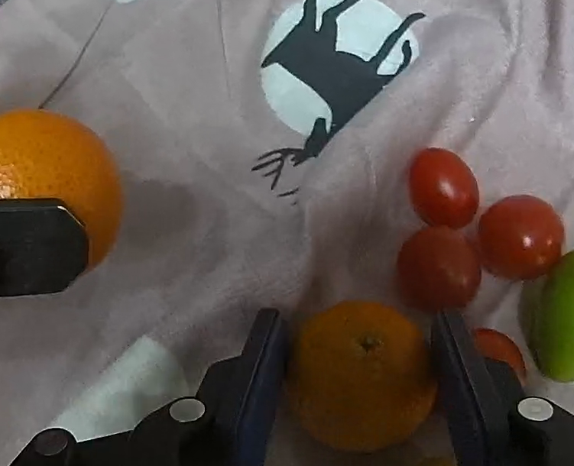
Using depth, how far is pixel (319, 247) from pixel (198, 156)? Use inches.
3.4 inches
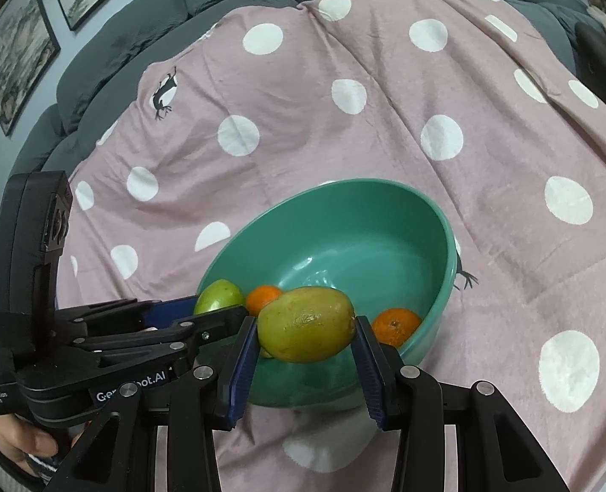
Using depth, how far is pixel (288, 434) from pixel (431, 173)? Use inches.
13.5 inches
